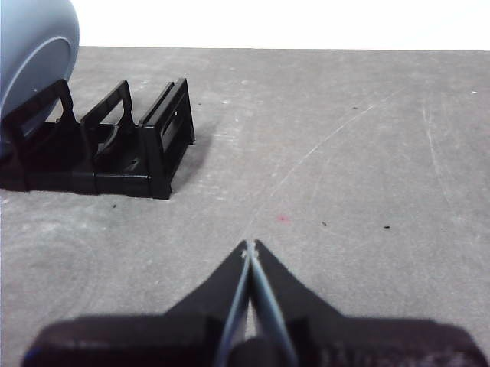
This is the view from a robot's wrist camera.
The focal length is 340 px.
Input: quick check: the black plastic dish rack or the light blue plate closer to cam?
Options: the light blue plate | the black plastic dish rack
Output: the light blue plate
